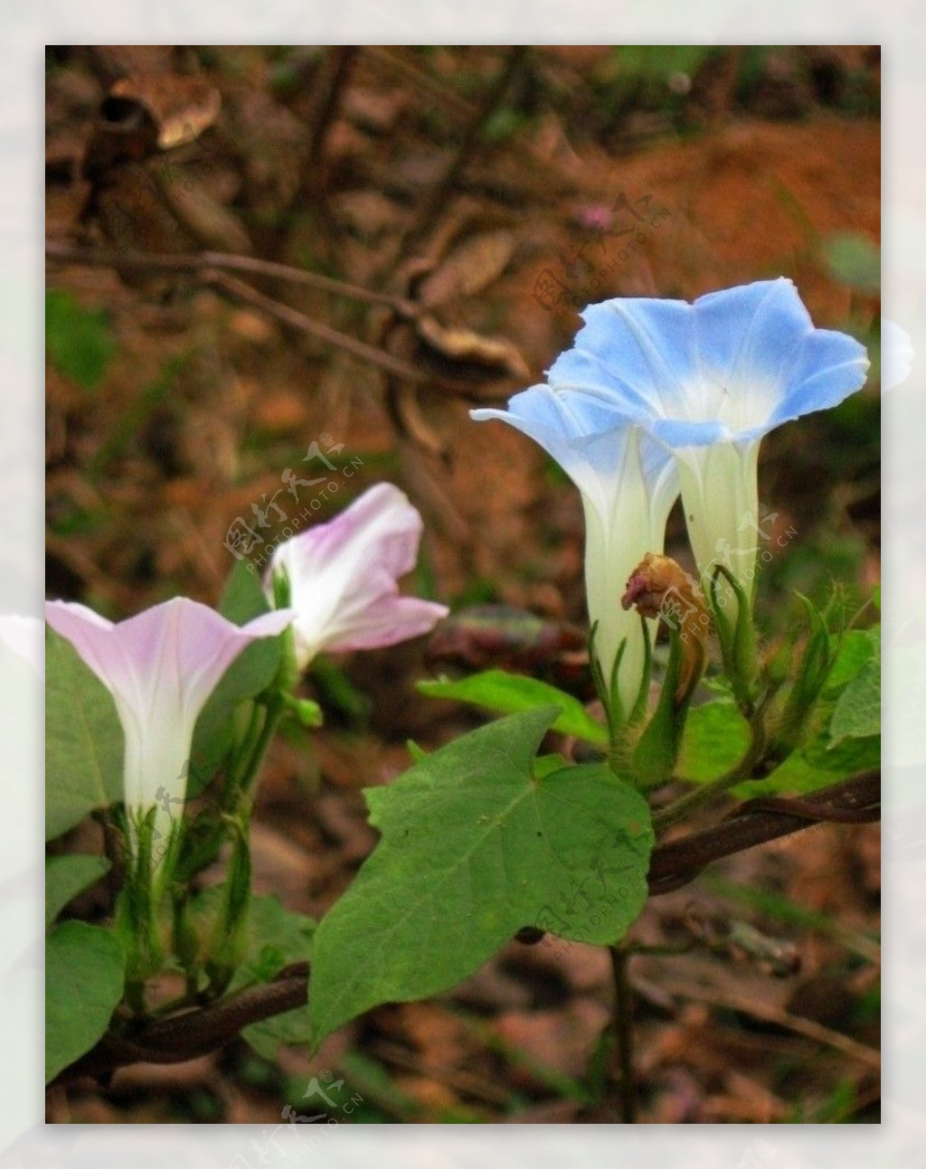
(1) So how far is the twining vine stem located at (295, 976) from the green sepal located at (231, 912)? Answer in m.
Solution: 0.016 m
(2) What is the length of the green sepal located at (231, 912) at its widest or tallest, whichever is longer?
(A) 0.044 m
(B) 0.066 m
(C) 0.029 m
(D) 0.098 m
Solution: (C) 0.029 m
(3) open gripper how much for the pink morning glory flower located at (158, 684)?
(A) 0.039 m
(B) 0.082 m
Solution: (A) 0.039 m
